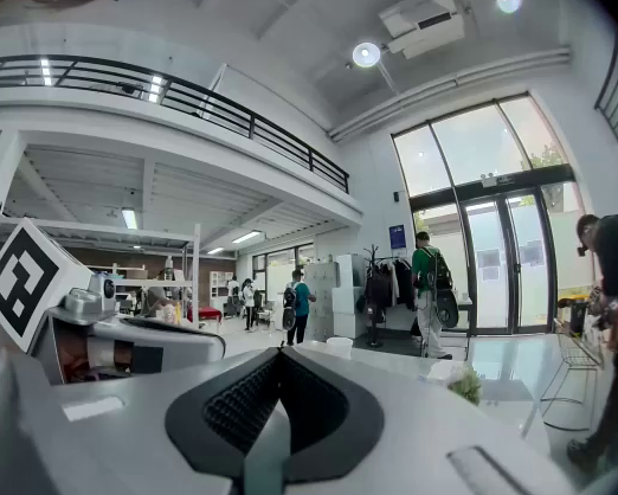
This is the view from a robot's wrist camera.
range to the point at x=302, y=139 = 3.46m
the point at x=200, y=150 or the point at x=216, y=193 in front = The point at x=200, y=150
distant one of the point at x=269, y=203, the point at x=262, y=184 = The point at x=269, y=203
